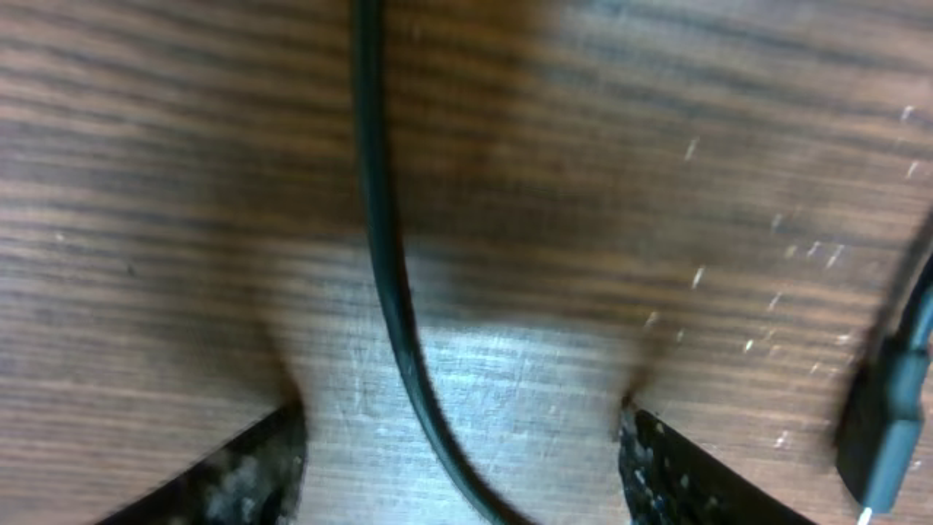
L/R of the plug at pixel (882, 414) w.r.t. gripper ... right
